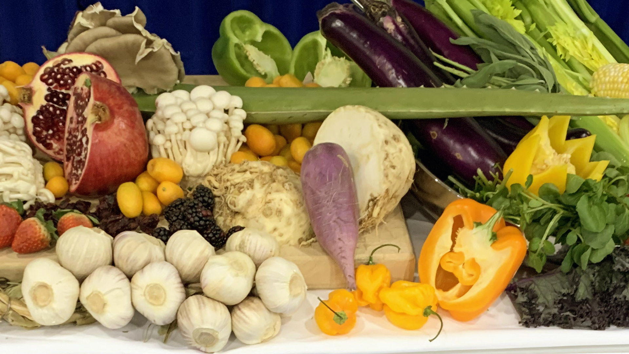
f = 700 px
How wide does the hand have to open to take the yellow bell pepper seen at 553,156? Use centimetres. Roughly is fine. Don't use digits. Ten centimetres.
In the real world, how wide is the purple daikon radish seen at 332,204? Use centimetres. Roughly is fine. Don't use digits. Five centimetres.
how long is the thing, the purple daikon radish seen at 332,204
Use centimetres. Roughly is fine. Don't use digits. Fourteen centimetres.
Straight-line distance, the purple daikon radish seen at 332,204 to the purple eggplant seen at 373,49? Use centimetres. Roughly is fine. Don't use digits. Twenty-two centimetres.
how far away is the purple daikon radish seen at 332,204 from the camera in this shot
Use centimetres. Roughly is fine. Don't use digits. Sixty-seven centimetres.
